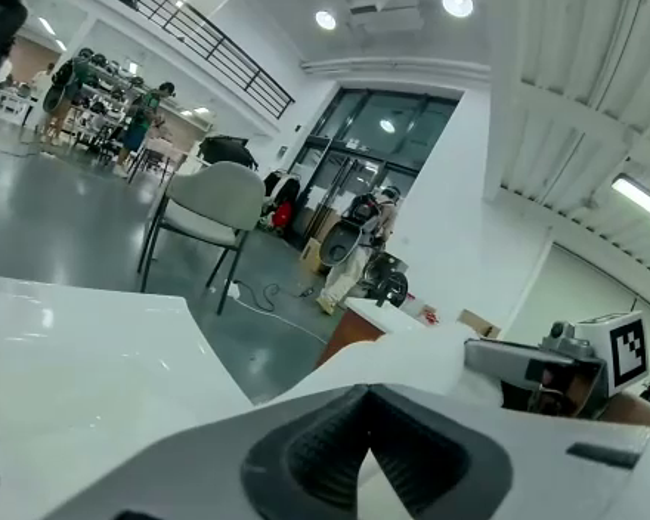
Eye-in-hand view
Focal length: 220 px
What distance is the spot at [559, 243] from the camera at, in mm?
2253 mm
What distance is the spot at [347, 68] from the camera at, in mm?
5003 mm
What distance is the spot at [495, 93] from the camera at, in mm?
1270 mm
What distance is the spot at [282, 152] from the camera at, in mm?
5841 mm
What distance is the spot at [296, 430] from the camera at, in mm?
69 mm
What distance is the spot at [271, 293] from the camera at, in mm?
2002 mm
